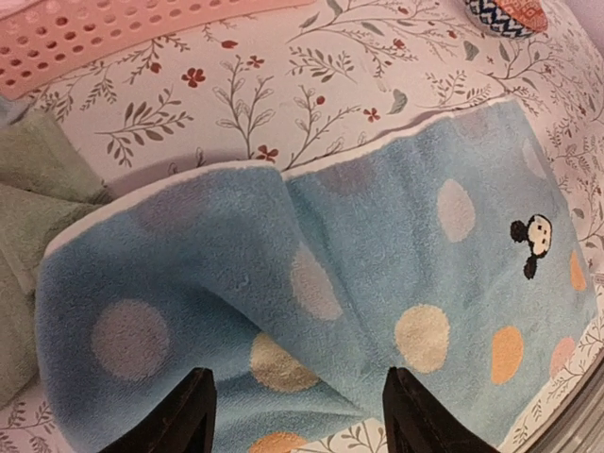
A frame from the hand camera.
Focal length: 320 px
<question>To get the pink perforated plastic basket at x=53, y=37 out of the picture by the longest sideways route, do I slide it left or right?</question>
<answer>right</answer>
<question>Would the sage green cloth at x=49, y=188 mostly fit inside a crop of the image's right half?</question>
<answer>no</answer>
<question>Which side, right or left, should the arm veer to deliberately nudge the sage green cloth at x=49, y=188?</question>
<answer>left</answer>
